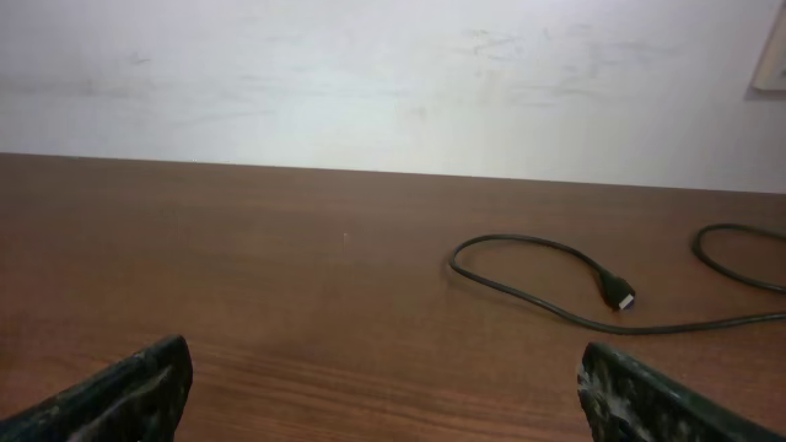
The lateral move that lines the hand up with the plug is two hundred five millimetres to the right.
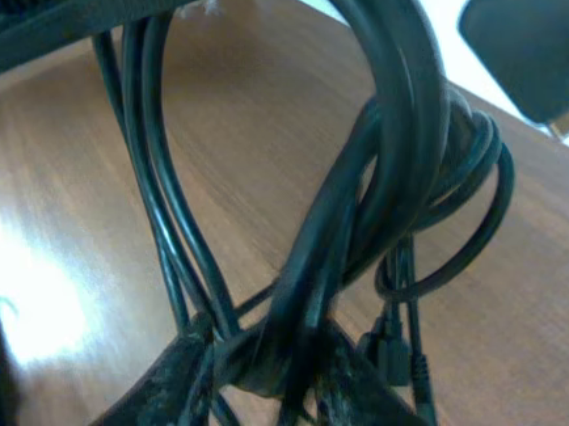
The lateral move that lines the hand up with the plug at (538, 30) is forty millimetres to the right.
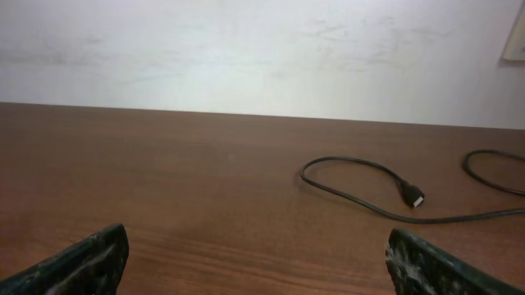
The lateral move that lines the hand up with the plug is two hundred five millimetres to the right.
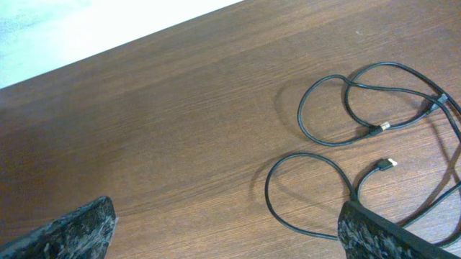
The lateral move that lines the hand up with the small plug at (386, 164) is two hundred fifty millimetres to the right.
